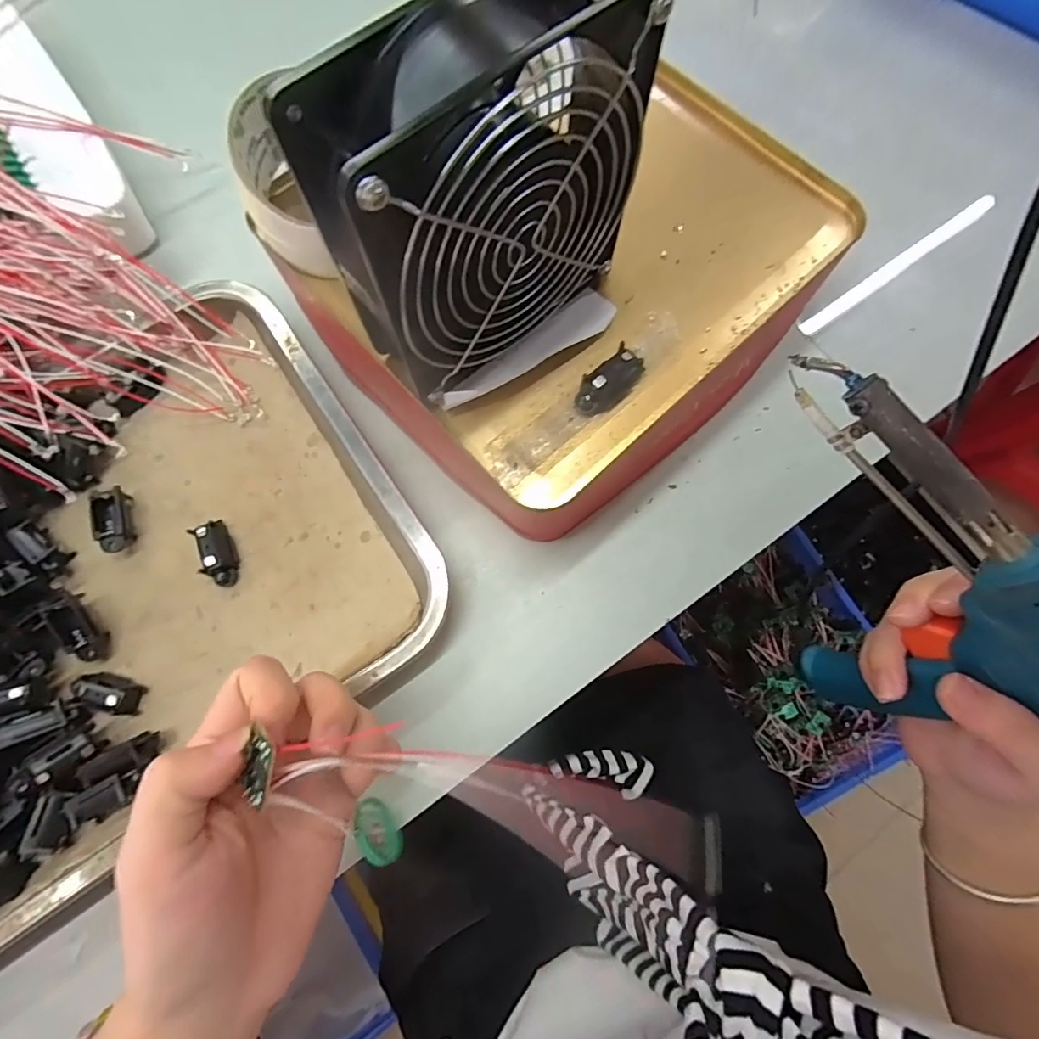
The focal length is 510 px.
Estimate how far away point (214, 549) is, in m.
0.272
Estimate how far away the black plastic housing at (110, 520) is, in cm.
28.3
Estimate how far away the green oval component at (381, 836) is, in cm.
23.0
